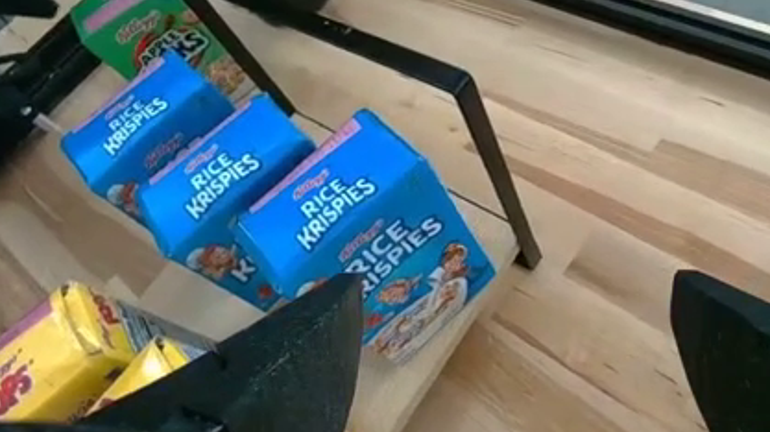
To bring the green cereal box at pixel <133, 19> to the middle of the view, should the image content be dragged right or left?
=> right
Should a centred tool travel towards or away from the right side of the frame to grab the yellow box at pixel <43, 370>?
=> away from
